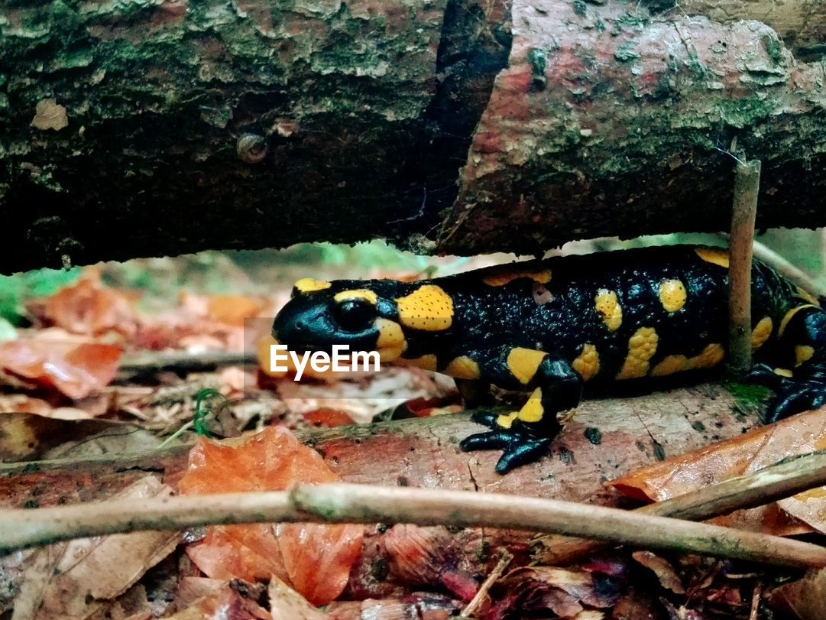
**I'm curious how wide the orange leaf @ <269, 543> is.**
Somewhere near 3.5cm.

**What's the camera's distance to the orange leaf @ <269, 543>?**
18.8cm or so.

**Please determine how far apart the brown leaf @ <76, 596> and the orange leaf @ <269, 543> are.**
About 3.2cm.

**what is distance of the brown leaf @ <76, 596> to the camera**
Maybe 17.6cm.

